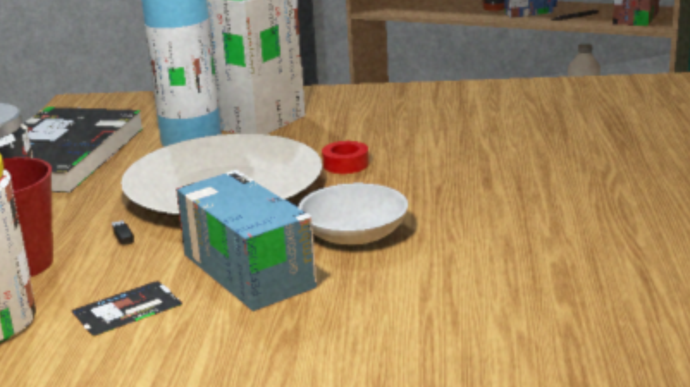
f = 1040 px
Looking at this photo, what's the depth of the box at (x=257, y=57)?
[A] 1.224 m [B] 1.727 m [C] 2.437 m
A
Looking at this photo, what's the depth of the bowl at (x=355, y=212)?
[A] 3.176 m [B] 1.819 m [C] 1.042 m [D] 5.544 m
C
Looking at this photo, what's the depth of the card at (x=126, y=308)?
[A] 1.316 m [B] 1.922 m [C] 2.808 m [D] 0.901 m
D
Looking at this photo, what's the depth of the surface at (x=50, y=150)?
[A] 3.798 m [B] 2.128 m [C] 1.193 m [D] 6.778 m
C
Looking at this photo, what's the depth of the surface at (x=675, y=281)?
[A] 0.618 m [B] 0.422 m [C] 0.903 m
C
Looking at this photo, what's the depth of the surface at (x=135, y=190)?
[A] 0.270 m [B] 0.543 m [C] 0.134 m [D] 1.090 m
D
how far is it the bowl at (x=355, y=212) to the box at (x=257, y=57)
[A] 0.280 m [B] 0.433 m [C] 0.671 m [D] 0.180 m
A
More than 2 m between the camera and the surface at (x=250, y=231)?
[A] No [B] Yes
A
